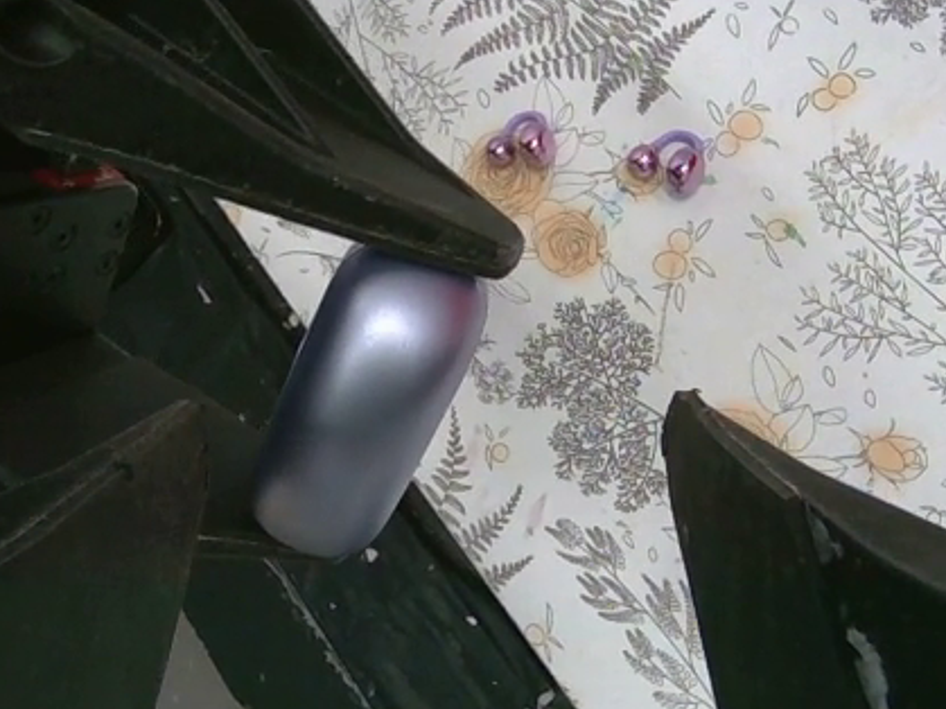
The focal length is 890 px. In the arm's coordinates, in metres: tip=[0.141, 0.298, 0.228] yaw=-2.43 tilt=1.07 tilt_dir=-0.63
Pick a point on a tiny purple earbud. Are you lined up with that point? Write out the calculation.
Tiny purple earbud: at (527, 136)
Spot straight below the gripper: (437, 419)
Gap right in the picture ~ -0.044 m, after correcting for the viewing angle (in raw pixels, the point is right of the landing spot)
Gap up in the picture ~ 0.119 m
Picture right, in the arm's axes = (cos(yaw), sin(yaw)) = (cos(-2.43), sin(-2.43)) = (-0.757, -0.653)
Picture up, in the arm's axes = (-sin(yaw), cos(yaw)) = (0.653, -0.757)
Move = gap right * picture right + gap up * picture up = -0.044 * (-0.757, -0.653) + 0.119 * (0.653, -0.757) = (0.111, -0.061) m
Goal = tip + move = (0.141, 0.298) + (0.111, -0.061) = (0.252, 0.237) m
Length of the move = sqrt(0.111**2 + (-0.061)**2) = 0.127 m
Lined up (within 0.02 m)? 0.127 >= 0.02, so no
